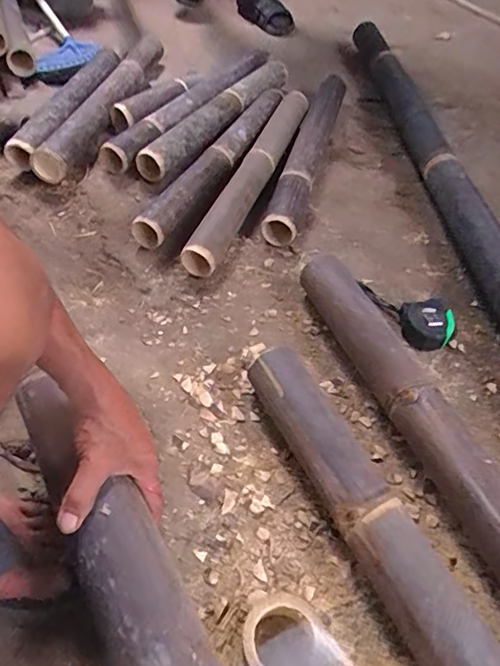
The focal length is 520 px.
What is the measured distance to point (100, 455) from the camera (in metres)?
0.483

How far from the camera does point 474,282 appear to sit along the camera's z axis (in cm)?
88.9

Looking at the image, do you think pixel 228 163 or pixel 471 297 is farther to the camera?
pixel 228 163

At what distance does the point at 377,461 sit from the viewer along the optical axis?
2.211 feet

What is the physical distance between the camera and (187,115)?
107.4cm

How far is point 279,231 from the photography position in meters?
0.915

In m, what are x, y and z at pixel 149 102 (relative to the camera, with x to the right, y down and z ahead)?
(-0.223, -0.513, 1.155)

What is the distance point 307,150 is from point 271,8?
70.7cm

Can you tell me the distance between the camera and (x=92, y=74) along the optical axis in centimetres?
117.1

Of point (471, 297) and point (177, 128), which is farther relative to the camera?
point (177, 128)

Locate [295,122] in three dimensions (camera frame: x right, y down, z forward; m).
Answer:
(0.101, -0.462, 1.139)

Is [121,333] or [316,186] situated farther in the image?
[316,186]

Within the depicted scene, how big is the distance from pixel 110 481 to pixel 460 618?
1.149ft

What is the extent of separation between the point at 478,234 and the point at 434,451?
47.3cm

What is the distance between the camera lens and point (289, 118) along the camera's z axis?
1.144m

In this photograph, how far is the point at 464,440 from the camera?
1.999 feet

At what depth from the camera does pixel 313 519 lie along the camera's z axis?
0.618 m

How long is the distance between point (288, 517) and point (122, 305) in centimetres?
41.7

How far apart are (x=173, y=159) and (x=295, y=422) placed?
62.6 cm

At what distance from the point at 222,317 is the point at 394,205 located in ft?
1.495

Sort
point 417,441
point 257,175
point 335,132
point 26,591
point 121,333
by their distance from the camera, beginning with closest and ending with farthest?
point 26,591
point 417,441
point 121,333
point 257,175
point 335,132

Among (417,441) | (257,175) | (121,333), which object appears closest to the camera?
(417,441)

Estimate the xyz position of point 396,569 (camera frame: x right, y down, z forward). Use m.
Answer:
(0.146, 0.236, 0.519)
